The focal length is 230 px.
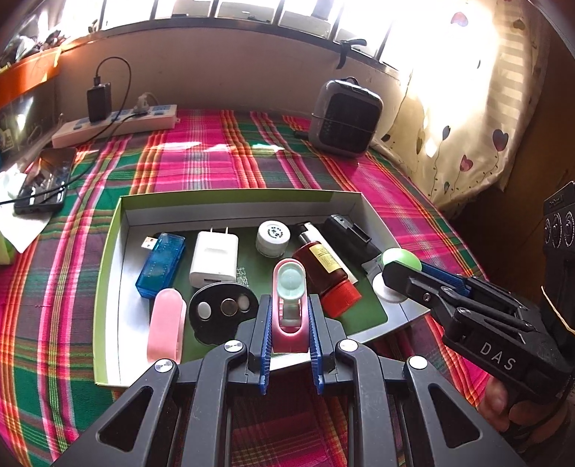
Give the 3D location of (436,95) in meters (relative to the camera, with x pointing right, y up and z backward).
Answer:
(0.401, 0.378, -0.439)

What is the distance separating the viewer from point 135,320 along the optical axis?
12.2 centimetres

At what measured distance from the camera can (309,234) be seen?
0.208 m

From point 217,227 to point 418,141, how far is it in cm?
58.7

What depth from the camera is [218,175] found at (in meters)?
0.261

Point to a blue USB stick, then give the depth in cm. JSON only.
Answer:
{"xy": [161, 258], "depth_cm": 14.6}

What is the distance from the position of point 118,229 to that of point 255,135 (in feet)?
0.947

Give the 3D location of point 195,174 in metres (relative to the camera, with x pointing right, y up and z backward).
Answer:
(-0.109, 0.071, -0.250)

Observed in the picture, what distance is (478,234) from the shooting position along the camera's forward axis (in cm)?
70.3

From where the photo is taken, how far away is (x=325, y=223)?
220 millimetres

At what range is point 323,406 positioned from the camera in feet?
0.389

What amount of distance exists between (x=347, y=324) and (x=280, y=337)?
9.1 centimetres

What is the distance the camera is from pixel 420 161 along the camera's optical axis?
1.708 feet

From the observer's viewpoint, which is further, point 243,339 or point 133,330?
point 133,330

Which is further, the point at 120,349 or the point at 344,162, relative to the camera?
the point at 344,162

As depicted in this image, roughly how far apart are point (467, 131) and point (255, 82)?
1.859 ft

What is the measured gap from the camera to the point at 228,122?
1.278ft

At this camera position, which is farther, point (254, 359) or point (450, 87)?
point (450, 87)
